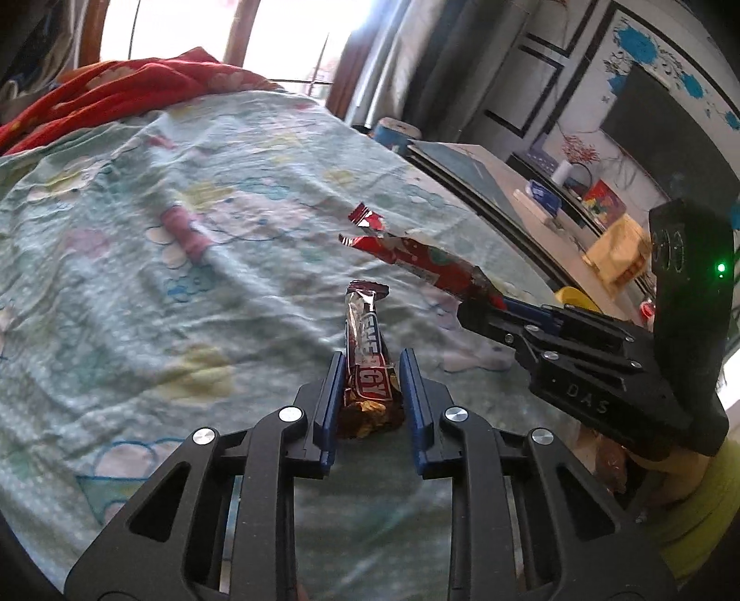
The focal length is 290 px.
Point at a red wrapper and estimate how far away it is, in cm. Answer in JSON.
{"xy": [416, 257], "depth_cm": 15.2}
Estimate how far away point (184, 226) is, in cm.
13.9
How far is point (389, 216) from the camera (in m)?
0.226
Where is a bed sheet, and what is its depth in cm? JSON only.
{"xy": [139, 278], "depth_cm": 11.4}
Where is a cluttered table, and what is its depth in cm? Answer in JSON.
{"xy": [578, 208], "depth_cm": 149.4}
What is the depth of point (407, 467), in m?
0.105
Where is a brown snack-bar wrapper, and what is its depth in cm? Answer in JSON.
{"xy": [366, 342], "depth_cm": 12.0}
